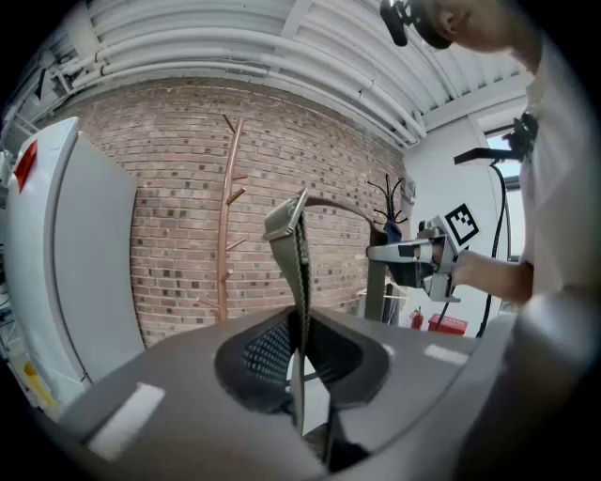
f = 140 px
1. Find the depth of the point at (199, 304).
27.5 inches
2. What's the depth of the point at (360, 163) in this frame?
48.3 inches
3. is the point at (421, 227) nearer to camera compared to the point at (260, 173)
Yes
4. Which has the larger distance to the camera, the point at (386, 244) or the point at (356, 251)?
The point at (356, 251)
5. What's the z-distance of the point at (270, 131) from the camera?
34.7 inches
